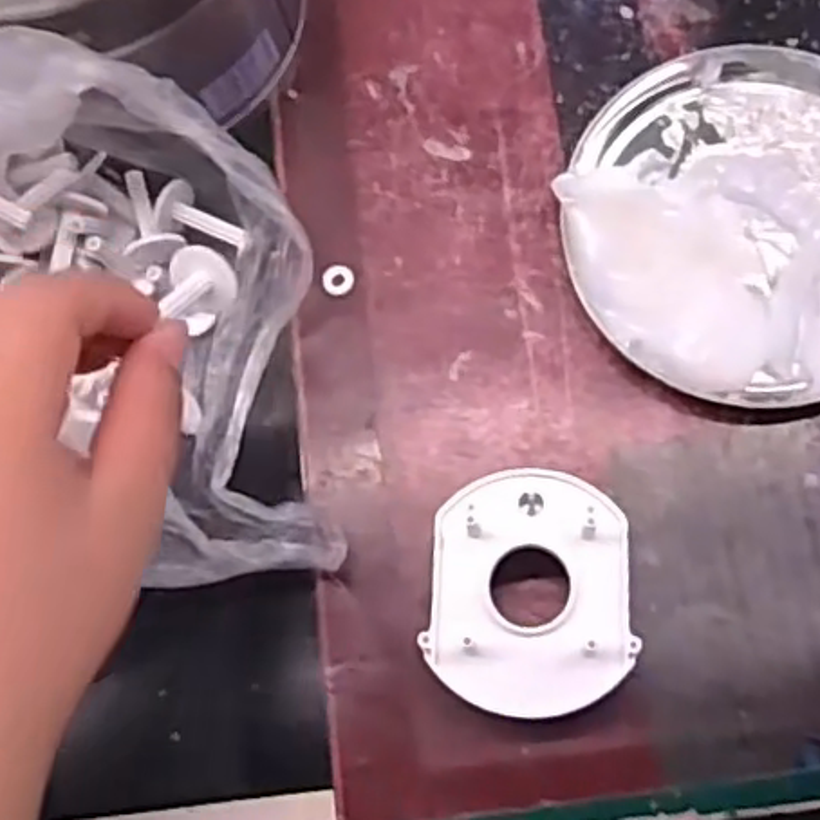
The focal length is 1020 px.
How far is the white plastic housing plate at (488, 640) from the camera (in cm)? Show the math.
Edges: (529, 467), (529, 720)
Real span ≈ 7.7 cm
Span in the image = 720 - 467 = 253 px
Depth = focal length * real span / span in the image = 1020 * 7.7 / 253 = 31.0 cm
